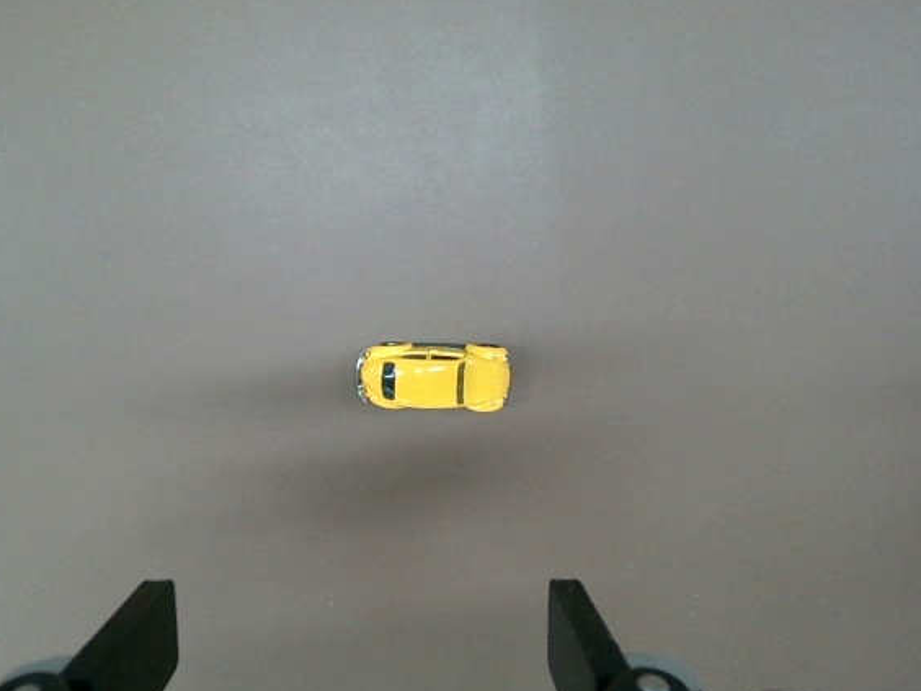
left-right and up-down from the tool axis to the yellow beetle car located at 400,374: right by 0.008 meters / up by 0.024 meters
